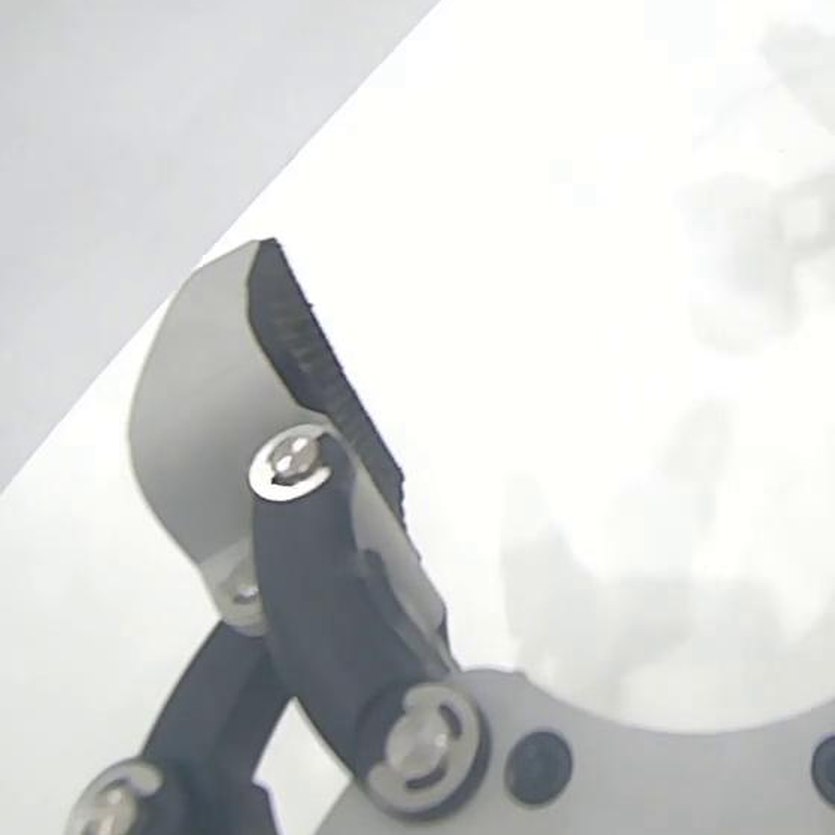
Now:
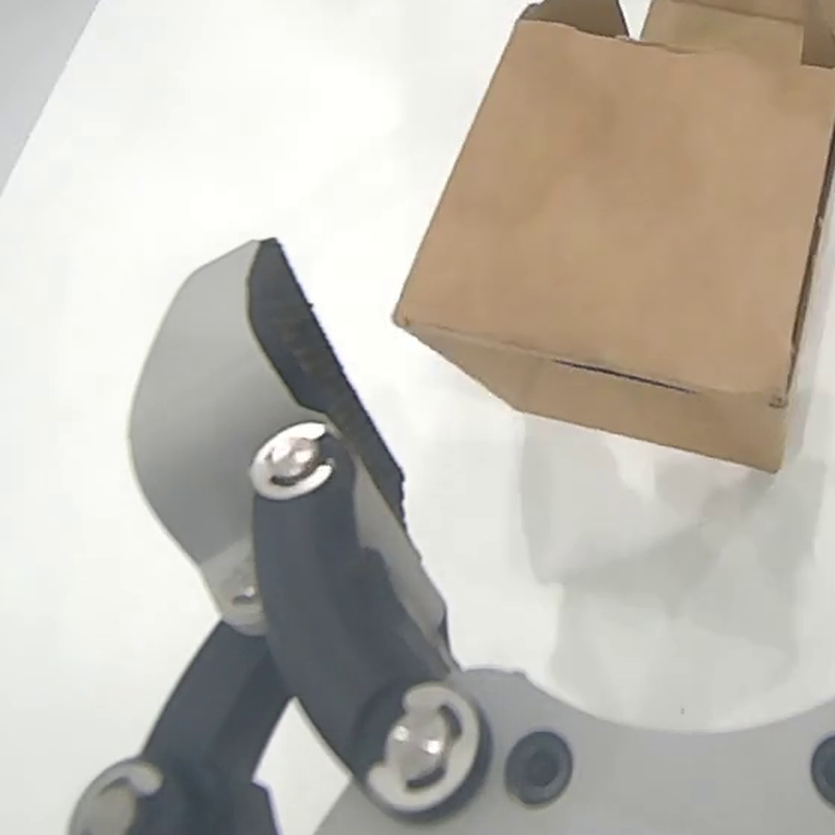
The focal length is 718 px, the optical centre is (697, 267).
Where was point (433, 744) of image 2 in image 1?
on the gripper
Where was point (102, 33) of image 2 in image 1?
[421, 42]
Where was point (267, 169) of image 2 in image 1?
[551, 239]
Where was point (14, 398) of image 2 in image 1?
hidden
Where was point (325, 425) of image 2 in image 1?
on the gripper
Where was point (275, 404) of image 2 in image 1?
on the gripper
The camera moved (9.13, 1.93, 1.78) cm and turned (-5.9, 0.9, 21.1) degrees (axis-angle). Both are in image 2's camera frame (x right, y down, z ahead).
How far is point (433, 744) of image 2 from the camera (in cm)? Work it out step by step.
In image 1: it moves with the camera, so can't triangulate
Depth ≈ 5.6 cm
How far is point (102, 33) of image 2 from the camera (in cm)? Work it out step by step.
In image 1: (421, 42)
Lens distortion: too large to triangulate
Depth ≈ 29.7 cm
